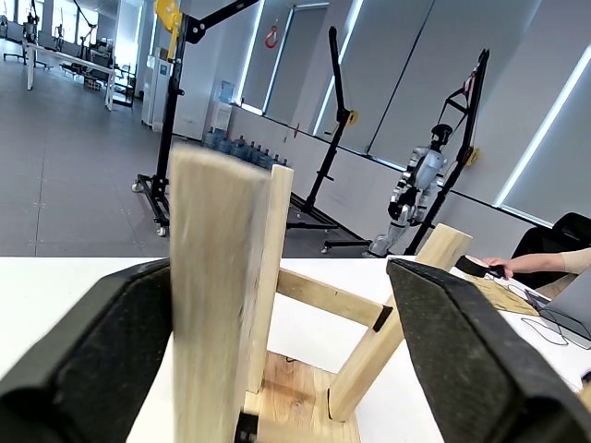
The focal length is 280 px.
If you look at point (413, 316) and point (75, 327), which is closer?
point (75, 327)

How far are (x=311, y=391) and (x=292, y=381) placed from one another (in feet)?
0.067

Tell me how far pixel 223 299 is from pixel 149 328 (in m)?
0.019

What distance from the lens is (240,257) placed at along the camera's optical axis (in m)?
0.071

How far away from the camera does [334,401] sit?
249 millimetres

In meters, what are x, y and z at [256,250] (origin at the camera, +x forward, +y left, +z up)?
(0.075, 0.011, -0.003)

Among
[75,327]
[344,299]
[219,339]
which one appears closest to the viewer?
[75,327]

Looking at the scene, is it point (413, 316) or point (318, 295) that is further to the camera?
point (318, 295)

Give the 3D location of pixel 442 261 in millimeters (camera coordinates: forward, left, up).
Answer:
(194, -102, -14)

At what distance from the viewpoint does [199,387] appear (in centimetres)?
9.0

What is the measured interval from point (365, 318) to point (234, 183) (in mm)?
186

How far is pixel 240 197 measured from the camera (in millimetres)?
65

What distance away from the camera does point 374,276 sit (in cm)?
63.2

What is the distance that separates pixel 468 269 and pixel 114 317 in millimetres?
1012

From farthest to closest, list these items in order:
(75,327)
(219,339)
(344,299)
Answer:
(344,299) > (219,339) > (75,327)

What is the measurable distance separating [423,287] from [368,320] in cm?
15.4

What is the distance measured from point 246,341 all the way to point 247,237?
40 mm

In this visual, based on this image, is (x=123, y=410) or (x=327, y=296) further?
(x=327, y=296)

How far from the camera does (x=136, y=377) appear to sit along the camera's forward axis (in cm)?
6.8

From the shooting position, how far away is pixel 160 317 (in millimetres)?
75

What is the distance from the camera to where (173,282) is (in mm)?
76

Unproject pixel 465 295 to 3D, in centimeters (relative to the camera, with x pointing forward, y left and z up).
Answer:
(6.6, -4.0, -1.3)

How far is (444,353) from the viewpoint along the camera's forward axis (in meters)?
0.066
